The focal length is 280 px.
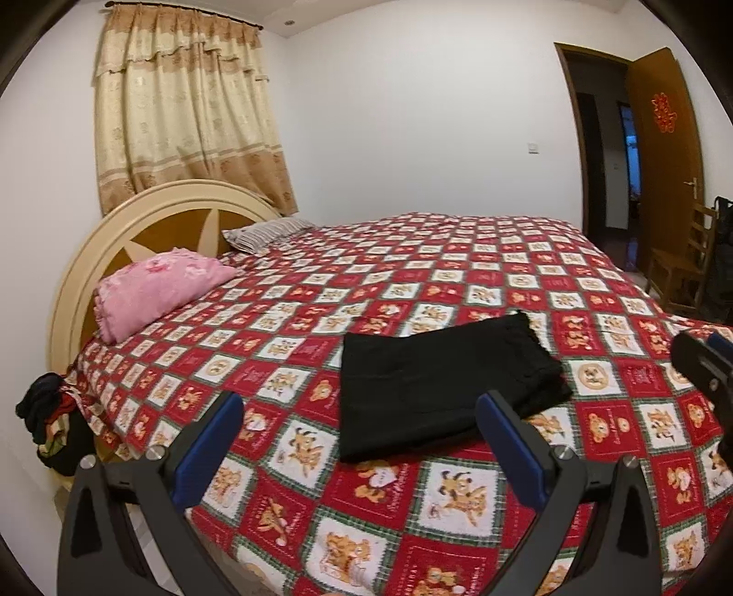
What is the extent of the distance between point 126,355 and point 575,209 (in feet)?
9.657

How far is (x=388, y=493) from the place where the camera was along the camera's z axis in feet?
0.802

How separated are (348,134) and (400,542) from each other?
261.6cm

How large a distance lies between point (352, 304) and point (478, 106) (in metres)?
2.161

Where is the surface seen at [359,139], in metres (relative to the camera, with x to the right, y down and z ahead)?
(0.013, -1.502, 2.106)

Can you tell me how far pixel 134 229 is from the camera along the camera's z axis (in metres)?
1.039

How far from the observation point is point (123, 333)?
0.725m

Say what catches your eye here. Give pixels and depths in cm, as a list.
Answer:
- black pants (440, 389): 32.6 cm
- bed (458, 504): 21.4 cm

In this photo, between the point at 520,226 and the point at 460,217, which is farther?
the point at 460,217

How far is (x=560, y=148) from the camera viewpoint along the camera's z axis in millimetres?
1545

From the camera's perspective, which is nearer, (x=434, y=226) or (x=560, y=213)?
(x=434, y=226)

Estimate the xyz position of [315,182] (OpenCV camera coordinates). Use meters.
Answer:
(-0.395, -1.208, 2.393)

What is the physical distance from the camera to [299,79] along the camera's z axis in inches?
76.35

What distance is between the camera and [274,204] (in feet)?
6.583

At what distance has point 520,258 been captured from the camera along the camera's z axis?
73.2 cm

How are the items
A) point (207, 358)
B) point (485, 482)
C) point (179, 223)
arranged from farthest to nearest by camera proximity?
point (179, 223) > point (207, 358) > point (485, 482)

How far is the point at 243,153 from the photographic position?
1673 mm

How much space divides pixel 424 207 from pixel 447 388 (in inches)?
85.69
